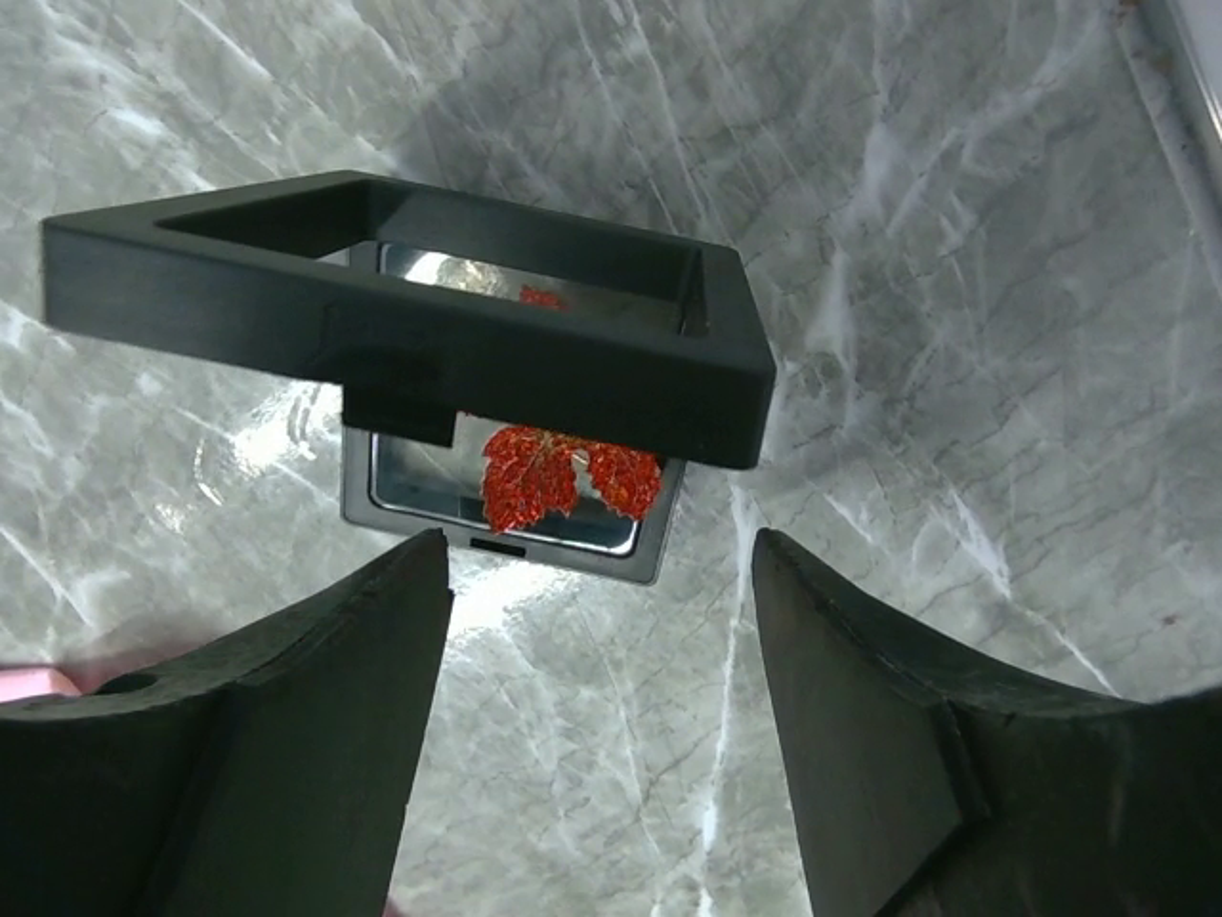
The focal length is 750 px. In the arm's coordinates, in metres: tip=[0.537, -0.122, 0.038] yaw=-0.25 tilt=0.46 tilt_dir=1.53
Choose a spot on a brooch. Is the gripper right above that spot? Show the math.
Brooch: at (562, 478)
Where the gripper would land: (605, 526)
Gap right in the image ≈ -0.007 m
Gap up in the image ≈ 0.016 m
Image right, in the arm's axes = (cos(yaw), sin(yaw)) = (cos(-0.25), sin(-0.25)) = (0.969, -0.247)
Image up, in the arm's axes = (-sin(yaw), cos(yaw)) = (0.247, 0.969)
Move = gap right × image right + gap up × image up = -0.007 × (0.969, -0.247) + 0.016 × (0.247, 0.969) = (-0.003, 0.017) m
New position = tip + move = (0.537, -0.122) + (-0.003, 0.017) = (0.534, -0.105) m
Distance to move = √((-0.003)² + 0.017²) = 0.017 m
Lined up (within 0.02 m)? 0.017 < 0.02, so yes
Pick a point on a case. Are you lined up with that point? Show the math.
Case: at (411, 335)
Where the gripper would land: (605, 526)
Gap right in the image ≈ -0.007 m
Gap up in the image ≈ 0.060 m
Image right, in the arm's axes = (cos(yaw), sin(yaw)) = (cos(-0.25), sin(-0.25)) = (0.969, -0.247)
Image up, in the arm's axes = (-sin(yaw), cos(yaw)) = (0.247, 0.969)
Move = gap right × image right + gap up × image up = -0.007 × (0.969, -0.247) + 0.060 × (0.247, 0.969) = (0.008, 0.060) m
New position = tip + move = (0.537, -0.122) + (0.008, 0.060) = (0.545, -0.062) m
Distance to move = √(0.008² + 0.060²) = 0.061 m
Lined up (within 0.02 m)? 0.061 ≥ 0.02, so no
